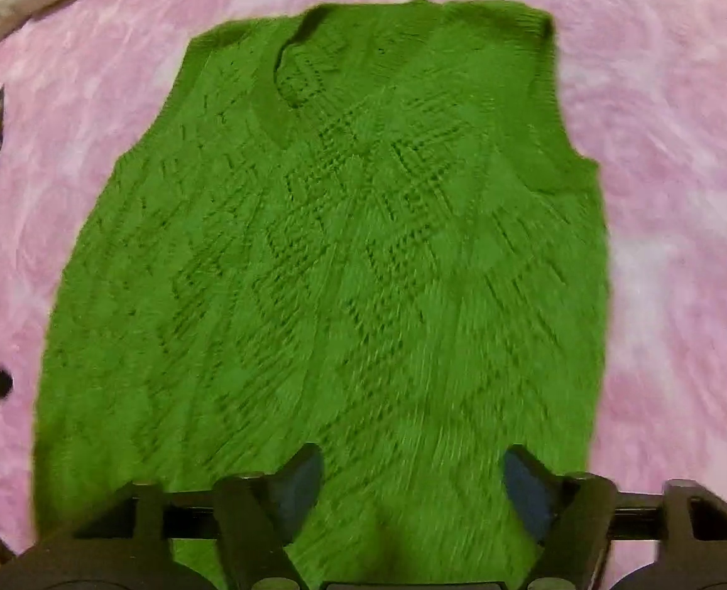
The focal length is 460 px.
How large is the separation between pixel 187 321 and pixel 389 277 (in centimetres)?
14.2

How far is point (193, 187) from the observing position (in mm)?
342

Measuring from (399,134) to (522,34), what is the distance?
13.4 cm

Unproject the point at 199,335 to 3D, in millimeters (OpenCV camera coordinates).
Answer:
(-109, 25, 295)

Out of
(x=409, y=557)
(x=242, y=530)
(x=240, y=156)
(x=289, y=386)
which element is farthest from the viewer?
(x=240, y=156)

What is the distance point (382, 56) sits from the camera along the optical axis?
333 mm

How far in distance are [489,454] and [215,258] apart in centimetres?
21.7

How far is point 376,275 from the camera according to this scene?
10.68 inches

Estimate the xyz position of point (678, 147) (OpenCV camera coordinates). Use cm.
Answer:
(20.5, -10.4, 24.6)

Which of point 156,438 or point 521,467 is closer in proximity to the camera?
point 521,467

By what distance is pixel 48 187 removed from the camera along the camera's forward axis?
437mm

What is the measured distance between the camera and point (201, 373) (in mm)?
286

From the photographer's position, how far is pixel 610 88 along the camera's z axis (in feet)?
0.900

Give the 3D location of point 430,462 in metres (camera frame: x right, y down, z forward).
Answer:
(0.034, 0.087, 0.229)

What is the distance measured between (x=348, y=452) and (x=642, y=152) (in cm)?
26.2

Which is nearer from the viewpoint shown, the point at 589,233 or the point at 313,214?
the point at 589,233

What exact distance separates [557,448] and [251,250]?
0.224 metres

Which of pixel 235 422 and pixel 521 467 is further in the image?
pixel 235 422

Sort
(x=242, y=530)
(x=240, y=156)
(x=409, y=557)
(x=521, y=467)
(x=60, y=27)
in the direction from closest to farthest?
(x=242, y=530) < (x=521, y=467) < (x=409, y=557) < (x=240, y=156) < (x=60, y=27)

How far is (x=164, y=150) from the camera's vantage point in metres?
0.371

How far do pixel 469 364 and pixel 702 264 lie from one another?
16.0cm

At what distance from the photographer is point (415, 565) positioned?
0.216 metres

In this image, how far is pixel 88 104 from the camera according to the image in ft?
1.529
